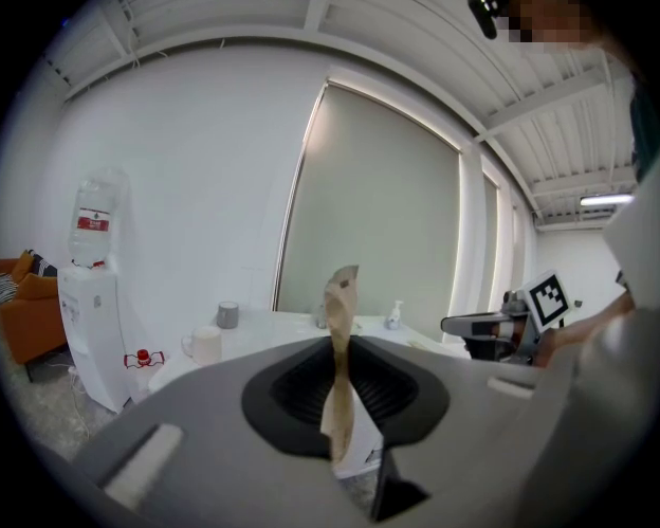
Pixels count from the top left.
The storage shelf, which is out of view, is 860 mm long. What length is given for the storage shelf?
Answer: 860 mm
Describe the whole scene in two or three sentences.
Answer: The room has white walls, a white ceiling with beams, and tall windows covered by pale blinds. A white table with mugs and a pump bottle stands behind the gripper, and a water dispenser and an orange sofa are on the left. On the right, part of a person can be seen near a device with a black and white square marker.
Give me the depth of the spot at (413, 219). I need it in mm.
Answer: I'd estimate 1117 mm.
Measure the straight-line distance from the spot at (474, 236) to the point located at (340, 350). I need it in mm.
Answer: Estimated: 1744 mm.
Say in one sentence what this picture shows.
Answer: A wide-angle view from a gripper holding a thin tan object in a white room, with mugs on a white table, a water dispenser to the left and part of a person to the right.
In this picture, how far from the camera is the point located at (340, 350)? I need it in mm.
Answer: Approximately 101 mm.
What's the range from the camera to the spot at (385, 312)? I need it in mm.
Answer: I'd estimate 1078 mm.
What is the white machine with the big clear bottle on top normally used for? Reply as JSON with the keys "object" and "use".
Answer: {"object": "water dispenser", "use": "dispensing drinking water"}
